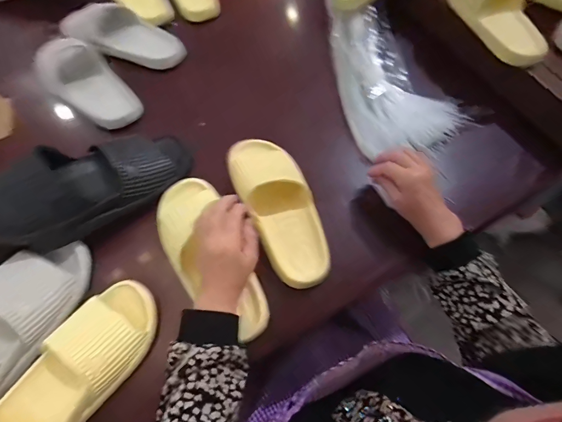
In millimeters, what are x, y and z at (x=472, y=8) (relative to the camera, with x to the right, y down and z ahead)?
(338, -358, 582)

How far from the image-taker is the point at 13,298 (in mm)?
435

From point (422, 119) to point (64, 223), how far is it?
0.615m

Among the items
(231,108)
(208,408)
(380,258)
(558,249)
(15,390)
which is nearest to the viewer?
(208,408)

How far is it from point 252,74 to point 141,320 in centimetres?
47.4

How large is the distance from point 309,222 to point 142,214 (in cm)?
27.8

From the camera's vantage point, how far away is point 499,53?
0.568 m

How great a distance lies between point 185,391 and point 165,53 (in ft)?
2.032

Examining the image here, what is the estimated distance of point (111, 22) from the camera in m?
0.677

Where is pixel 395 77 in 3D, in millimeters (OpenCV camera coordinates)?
(222, -259, 637)

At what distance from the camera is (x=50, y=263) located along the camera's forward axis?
479mm

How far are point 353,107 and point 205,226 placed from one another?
0.367 meters

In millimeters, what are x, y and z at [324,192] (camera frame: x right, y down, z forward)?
(75, -33, 567)

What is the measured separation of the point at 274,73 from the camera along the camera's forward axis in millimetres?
624

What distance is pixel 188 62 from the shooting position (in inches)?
27.09

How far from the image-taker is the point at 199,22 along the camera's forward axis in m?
0.743

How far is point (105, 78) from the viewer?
0.627 m

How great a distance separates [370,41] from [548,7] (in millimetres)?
310

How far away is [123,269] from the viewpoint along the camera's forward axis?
536 millimetres

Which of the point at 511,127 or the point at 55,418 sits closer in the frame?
the point at 55,418

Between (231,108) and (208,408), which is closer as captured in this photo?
(208,408)

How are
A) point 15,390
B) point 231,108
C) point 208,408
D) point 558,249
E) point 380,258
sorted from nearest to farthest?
point 208,408, point 15,390, point 380,258, point 231,108, point 558,249

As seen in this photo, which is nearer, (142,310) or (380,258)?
(142,310)
